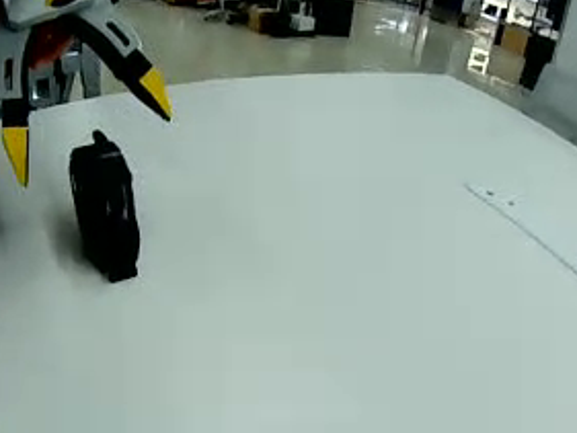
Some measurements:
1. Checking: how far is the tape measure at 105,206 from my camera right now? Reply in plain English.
Seen from the camera, the tape measure at 105,206 lies at a depth of 308mm.
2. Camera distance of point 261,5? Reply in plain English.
The z-distance from the camera to point 261,5 is 4988mm.
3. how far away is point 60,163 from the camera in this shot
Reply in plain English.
Point 60,163 has a depth from the camera of 454mm.
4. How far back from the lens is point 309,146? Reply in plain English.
The distance from the camera to point 309,146 comes out to 571mm.
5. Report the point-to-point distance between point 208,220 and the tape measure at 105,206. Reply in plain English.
The straight-line distance between point 208,220 and the tape measure at 105,206 is 114mm.
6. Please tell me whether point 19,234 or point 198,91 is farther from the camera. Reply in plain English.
Of point 19,234 and point 198,91, the camera is farther from point 198,91.
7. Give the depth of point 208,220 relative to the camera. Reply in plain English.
The estimated depth of point 208,220 from the camera is 402mm.
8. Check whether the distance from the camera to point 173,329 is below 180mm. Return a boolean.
False
